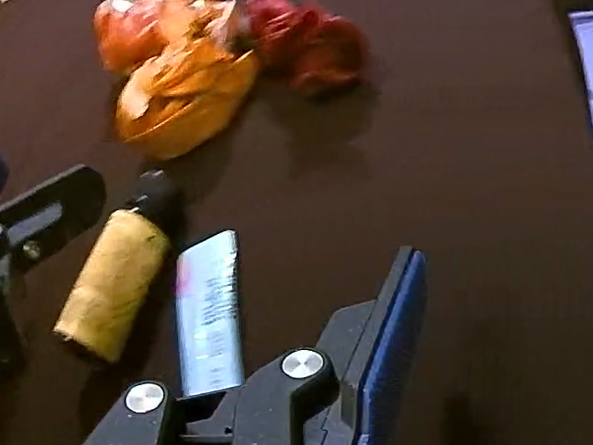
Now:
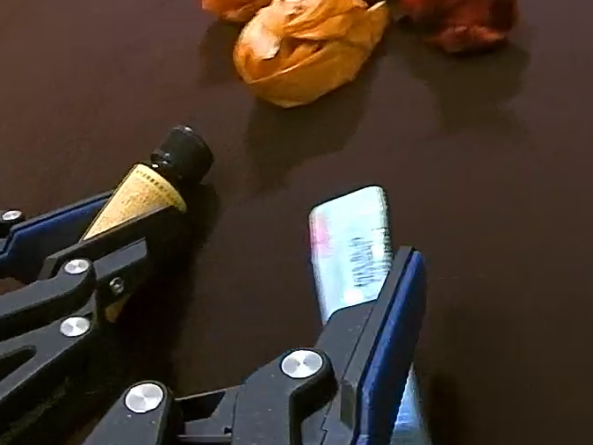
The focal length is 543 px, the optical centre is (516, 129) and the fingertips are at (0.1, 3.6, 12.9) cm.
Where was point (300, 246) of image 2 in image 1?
[170, 288]
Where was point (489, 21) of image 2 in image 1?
[339, 63]
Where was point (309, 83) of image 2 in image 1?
[182, 135]
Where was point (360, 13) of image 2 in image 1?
[226, 65]
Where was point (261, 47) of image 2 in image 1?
[134, 107]
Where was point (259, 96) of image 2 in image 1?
[143, 150]
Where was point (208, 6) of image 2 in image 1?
[109, 65]
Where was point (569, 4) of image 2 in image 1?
[429, 38]
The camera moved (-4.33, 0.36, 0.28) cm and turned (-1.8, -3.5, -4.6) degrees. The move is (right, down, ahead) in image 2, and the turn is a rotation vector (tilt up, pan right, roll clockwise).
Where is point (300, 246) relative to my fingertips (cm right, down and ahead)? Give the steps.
Same point in image 1: (170, 288)
Lens distortion: too large to triangulate
Depth ≈ 15.2 cm
Right of the camera ≈ -6.5 cm
Down from the camera ≈ 3.5 cm
Offset = (right, down, depth) − fingertips = (-6.5, 3.5, 15.2) − (0.1, 3.6, 12.9) = (-6.6, -0.1, 2.3) cm
Between the fingers? no
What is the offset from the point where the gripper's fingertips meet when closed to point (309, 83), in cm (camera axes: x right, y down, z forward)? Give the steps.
Same point in image 1: (182, 135)
Lens distortion: too large to triangulate
Depth ≈ 18.7 cm
Right of the camera ≈ -7.5 cm
Down from the camera ≈ -1.7 cm
Offset = (right, down, depth) − fingertips = (-7.5, -1.7, 18.7) − (0.1, 3.6, 12.9) = (-7.6, -5.3, 5.8) cm
Between the fingers? no
